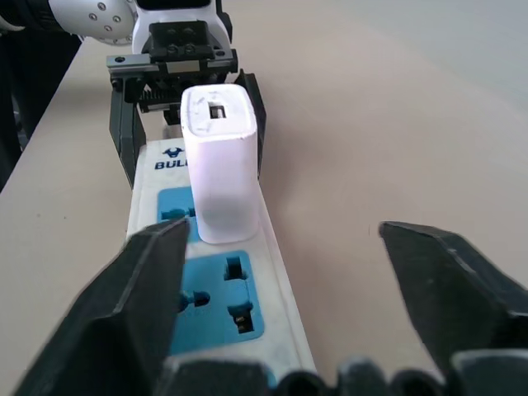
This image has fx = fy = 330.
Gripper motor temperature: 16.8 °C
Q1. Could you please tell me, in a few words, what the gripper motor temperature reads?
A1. 16.8 °C

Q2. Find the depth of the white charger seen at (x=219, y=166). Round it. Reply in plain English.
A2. That's 11 cm.

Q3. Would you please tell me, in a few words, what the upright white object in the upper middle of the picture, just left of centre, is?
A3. A USB charger

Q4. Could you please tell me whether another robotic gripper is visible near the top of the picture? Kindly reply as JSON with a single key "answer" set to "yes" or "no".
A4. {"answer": "yes"}

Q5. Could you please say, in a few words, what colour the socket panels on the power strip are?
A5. Blue

